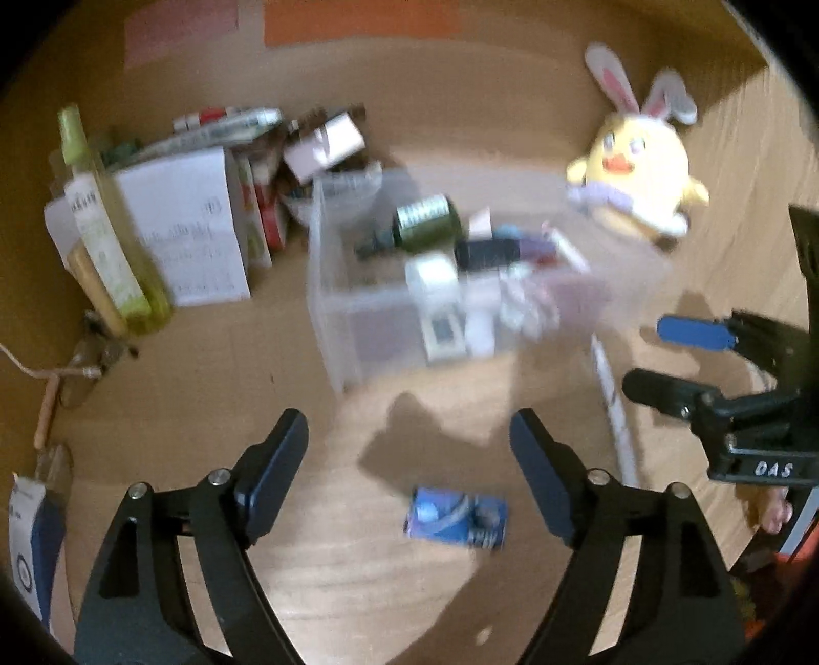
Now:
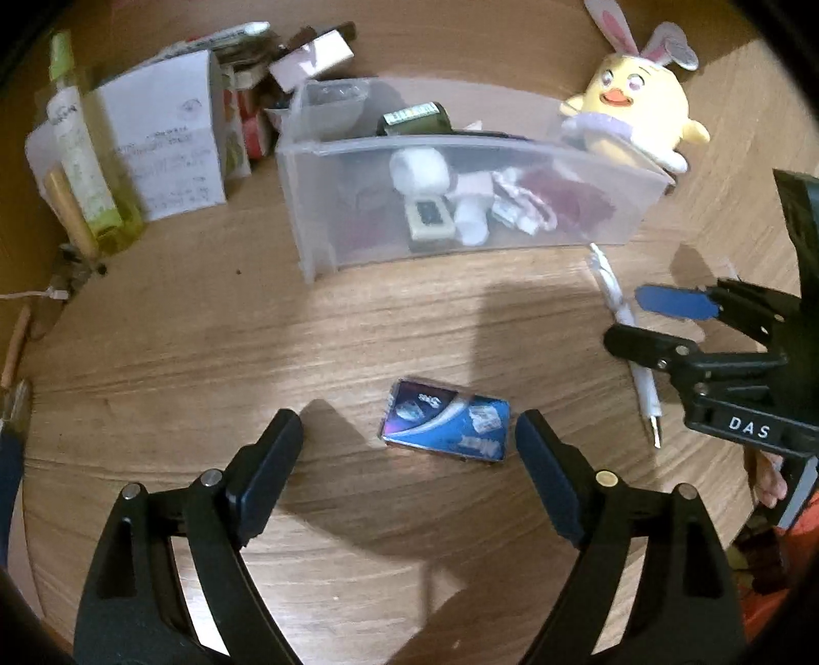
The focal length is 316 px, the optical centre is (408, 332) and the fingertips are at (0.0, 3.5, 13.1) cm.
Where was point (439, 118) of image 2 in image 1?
[451, 219]
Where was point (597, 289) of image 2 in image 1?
[594, 385]
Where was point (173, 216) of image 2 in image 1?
[199, 305]
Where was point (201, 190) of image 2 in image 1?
[226, 284]
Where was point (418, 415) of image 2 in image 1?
[436, 512]
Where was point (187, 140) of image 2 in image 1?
[209, 237]
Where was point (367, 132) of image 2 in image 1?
[382, 223]
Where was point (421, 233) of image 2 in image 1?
[436, 349]
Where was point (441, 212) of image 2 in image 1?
[453, 327]
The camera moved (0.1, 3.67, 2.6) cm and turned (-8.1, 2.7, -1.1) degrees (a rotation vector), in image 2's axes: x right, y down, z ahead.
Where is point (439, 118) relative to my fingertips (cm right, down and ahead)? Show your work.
In image 1: (451, 219)
Lens distortion: too large to triangulate
Estimated depth: about 20.5 cm
Right of the camera: about 2.4 cm
Down from the camera: about -16.8 cm
Offset = (right, down, depth) - fingertips = (2.4, -16.8, 20.5) - (0.0, 3.5, 13.1) = (2.4, -20.3, 7.4) cm
Between the fingers? no
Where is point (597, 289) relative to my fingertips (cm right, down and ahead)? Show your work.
In image 1: (594, 385)
Lens distortion: too large to triangulate
Estimated depth: about 17.6 cm
Right of the camera: about 12.2 cm
Down from the camera: about -2.8 cm
Offset = (right, down, depth) - fingertips = (12.2, -2.8, 17.6) - (0.0, 3.5, 13.1) = (12.2, -6.3, 4.5) cm
Between the fingers? no
